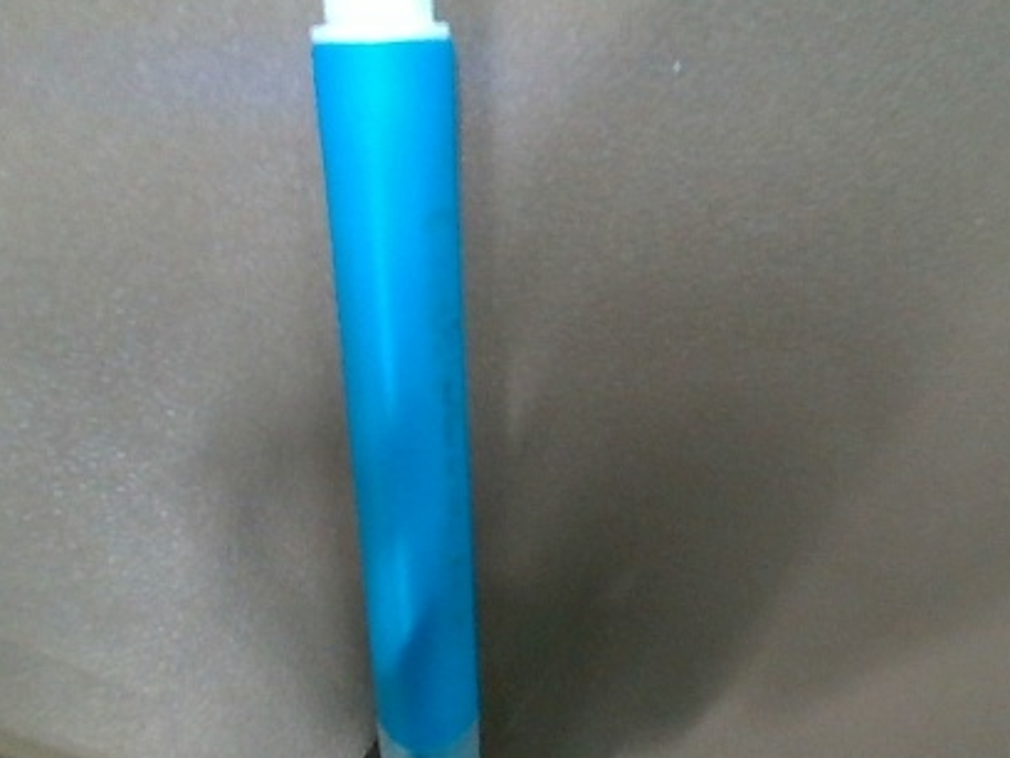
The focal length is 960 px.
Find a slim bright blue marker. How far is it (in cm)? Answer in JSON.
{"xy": [383, 48], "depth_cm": 8.5}
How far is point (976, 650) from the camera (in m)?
0.149
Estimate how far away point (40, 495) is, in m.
0.133
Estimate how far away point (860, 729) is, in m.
0.155
